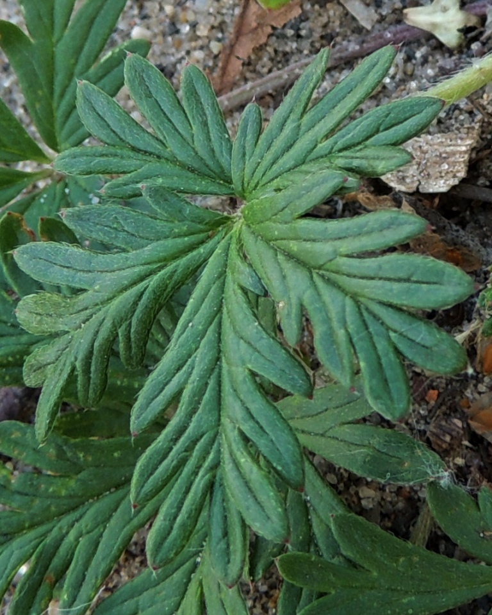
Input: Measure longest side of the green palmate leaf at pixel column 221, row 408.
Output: Approximately 2.5 centimetres.
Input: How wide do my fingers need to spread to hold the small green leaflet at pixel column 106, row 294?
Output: 1.2 centimetres or so.
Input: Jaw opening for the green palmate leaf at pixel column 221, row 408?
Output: My estimate is 1.3 centimetres.
